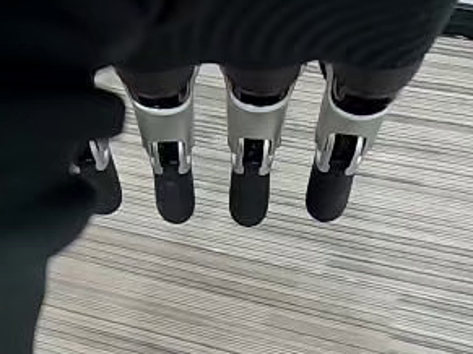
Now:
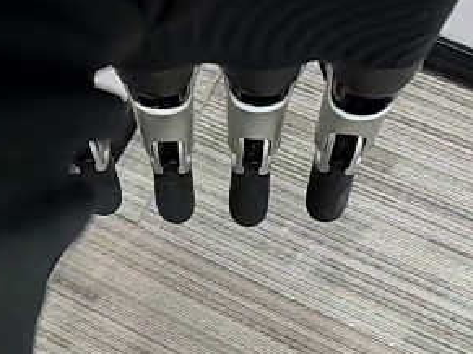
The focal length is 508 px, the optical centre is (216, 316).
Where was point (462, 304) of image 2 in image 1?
[373, 220]
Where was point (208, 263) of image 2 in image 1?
[135, 238]
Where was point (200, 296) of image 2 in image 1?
[133, 269]
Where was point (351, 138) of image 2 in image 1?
on the gripper
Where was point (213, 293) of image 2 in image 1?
[144, 263]
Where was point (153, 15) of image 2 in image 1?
on the gripper
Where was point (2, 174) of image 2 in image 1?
on the gripper
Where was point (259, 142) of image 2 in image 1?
on the gripper
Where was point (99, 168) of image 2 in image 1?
on the gripper
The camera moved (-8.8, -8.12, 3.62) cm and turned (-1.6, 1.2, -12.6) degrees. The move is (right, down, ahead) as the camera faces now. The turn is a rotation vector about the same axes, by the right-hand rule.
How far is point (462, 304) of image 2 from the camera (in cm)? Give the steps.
Same point in image 1: (373, 220)
Lens distortion: small
With the camera's turn undone = (373, 220) rotated by (1.6, -1.2, 12.6) degrees = (381, 241)
Disparity in x = 381 - 462 = -81 px
Pixels from centre = 381 - 216 = 165 px
Depth = (focal length * move right - pixels from centre * move ahead) / disparity = (508 * (-8.8) - 165 * 3.62) / (-81) = (-4470.4 - 597.3) / (-81) = -5067.7 / (-81) = 62.6 cm
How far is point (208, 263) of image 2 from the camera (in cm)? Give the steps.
Same point in image 1: (135, 238)
Lens distortion: small
With the camera's turn undone = (135, 238) rotated by (1.6, -1.2, 12.6) degrees = (144, 206)
Disparity in x = 144 - 208 = -64 px
Pixels from centre = 144 - 216 = -72 px
Depth = (focal length * move right - pixels from centre * move ahead) / disparity = (508 * (-8.8) - (-72) * 3.62) / (-64) = (-4470.4 - (-260.64)) / (-64) = -4209.76 / (-64) = 65.8 cm
